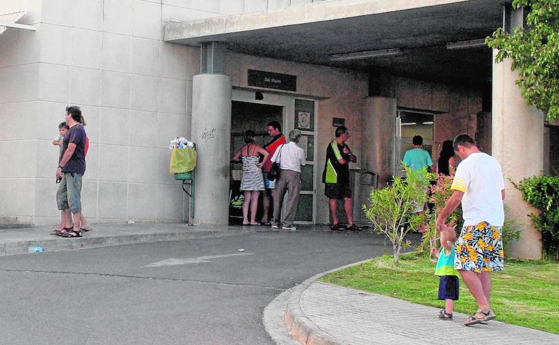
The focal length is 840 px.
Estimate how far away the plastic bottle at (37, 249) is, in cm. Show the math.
Edges: (28, 249), (44, 249)
Physical span: about 24.4 cm
Span in the image = 44 - 28 = 16 px
Distance = focal length * physical span / span in the image = 840 * 24.4 / 16 = 1281.0 cm
